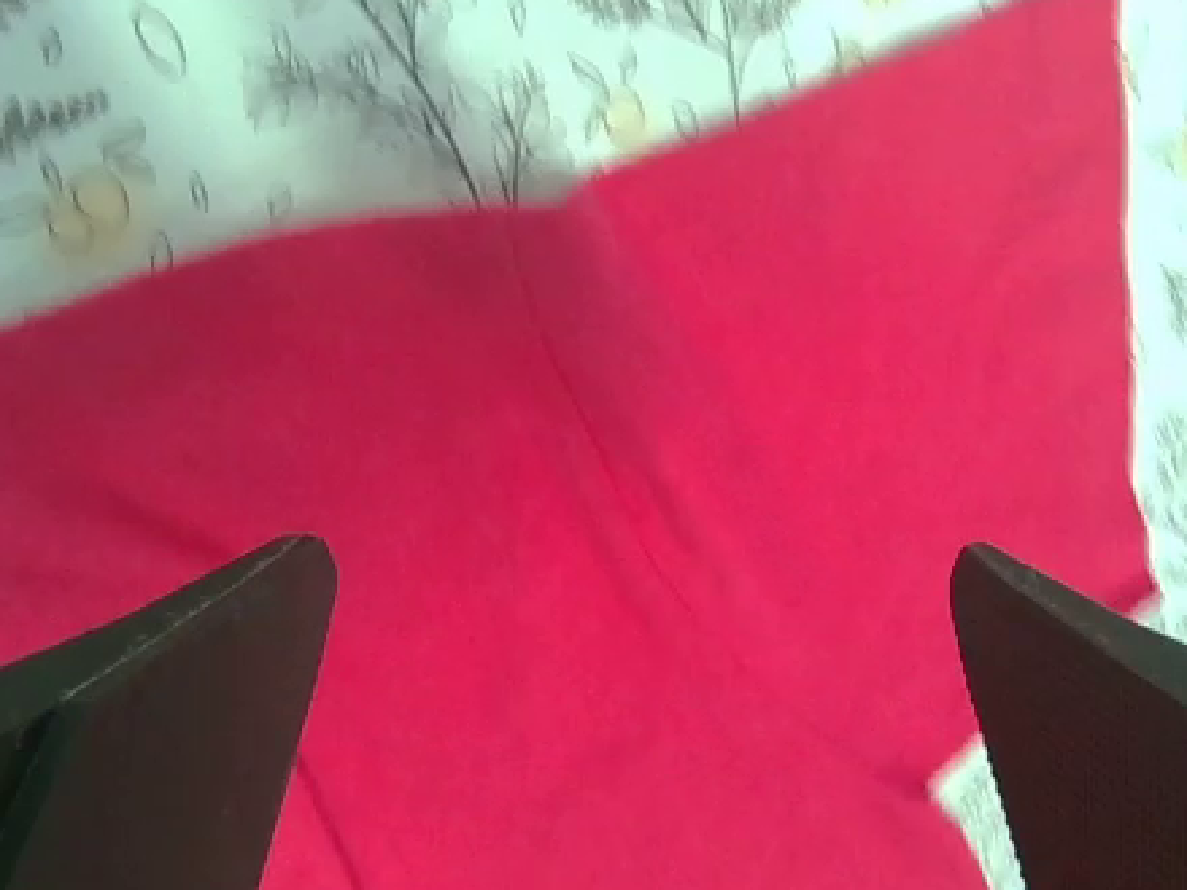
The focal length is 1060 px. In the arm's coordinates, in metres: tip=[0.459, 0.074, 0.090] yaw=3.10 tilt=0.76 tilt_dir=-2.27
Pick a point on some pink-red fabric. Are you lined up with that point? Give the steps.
Pink-red fabric: pixel (643, 454)
Spot straight below the gripper: (461, 439)
Offset right in the image: about 0.039 m
Offset up in the image: about -0.008 m
Image right, in the arm's axes = (cos(yaw), sin(yaw)) = (cos(3.10), sin(3.10)) = (-0.999, 0.042)
Image up, in the arm's axes = (-sin(yaw), cos(yaw)) = (-0.042, -0.999)
Move = offset right * image right + offset up * image up = 0.039 * (-0.999, 0.042) + (-0.008) * (-0.042, -0.999) = (-0.039, 0.010) m
Goal = tip + move = (0.459, 0.074) + (-0.039, 0.010) = (0.420, 0.084) m
Distance to move = sqrt((-0.039)^2 + 0.010^2) = 0.040 m
Lined up (within 0.02 m)? 0.040 >= 0.02, so no
